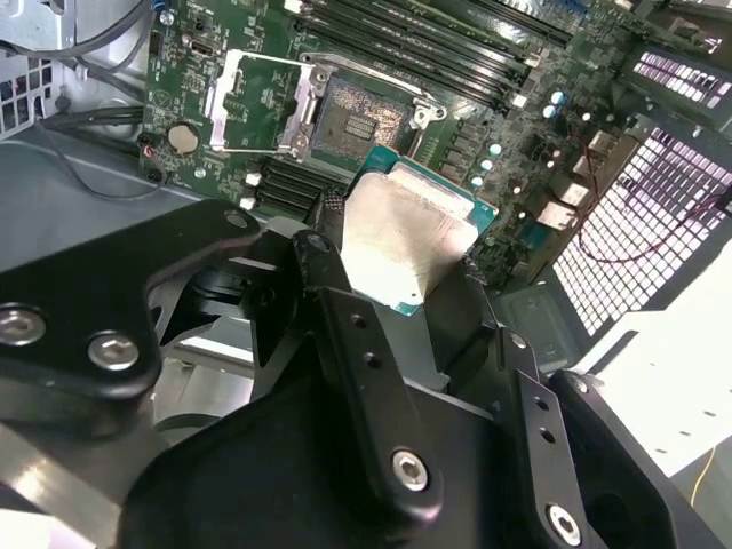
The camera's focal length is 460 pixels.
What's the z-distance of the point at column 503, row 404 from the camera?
Maybe 9.2 cm.

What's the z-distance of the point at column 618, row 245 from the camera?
Maybe 27.1 cm.

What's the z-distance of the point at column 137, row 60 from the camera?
Maybe 30.4 cm.

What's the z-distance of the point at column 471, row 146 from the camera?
Maybe 31.8 cm.

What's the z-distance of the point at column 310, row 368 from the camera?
Maybe 8.3 cm.

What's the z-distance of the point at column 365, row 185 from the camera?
Maybe 13.7 cm.

